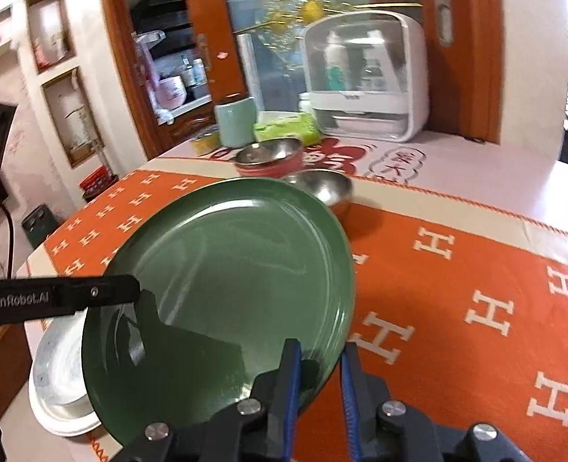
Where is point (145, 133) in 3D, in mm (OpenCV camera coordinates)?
(-767, -548, 1474)

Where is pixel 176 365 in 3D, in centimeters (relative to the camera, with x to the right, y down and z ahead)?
(-5.9, 6.9, 14.3)

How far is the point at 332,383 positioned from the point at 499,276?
0.212 meters

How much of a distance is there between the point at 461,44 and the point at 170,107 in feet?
5.180

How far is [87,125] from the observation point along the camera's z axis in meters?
1.550

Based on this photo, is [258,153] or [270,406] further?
[258,153]

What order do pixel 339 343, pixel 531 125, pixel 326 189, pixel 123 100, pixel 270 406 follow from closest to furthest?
pixel 270 406, pixel 339 343, pixel 326 189, pixel 531 125, pixel 123 100

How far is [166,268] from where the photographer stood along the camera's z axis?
19.0cm

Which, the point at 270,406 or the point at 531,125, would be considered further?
the point at 531,125

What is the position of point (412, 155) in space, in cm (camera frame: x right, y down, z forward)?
(24.3, -15.1, 53.1)

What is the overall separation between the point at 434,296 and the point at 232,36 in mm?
976

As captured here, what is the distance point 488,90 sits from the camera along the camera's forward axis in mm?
495

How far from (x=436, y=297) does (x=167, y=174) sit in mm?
675

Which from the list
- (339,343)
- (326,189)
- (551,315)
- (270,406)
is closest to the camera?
(270,406)

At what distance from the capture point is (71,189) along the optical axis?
153.9 cm

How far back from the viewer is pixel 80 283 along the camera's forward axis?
0.440ft

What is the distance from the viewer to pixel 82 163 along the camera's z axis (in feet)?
5.185

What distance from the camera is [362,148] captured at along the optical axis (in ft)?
1.954

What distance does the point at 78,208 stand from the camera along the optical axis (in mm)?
1591

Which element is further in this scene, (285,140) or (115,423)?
(285,140)

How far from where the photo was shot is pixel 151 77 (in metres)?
1.400

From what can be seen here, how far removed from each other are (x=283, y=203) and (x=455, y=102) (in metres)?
0.622

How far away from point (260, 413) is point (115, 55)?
69.14 inches
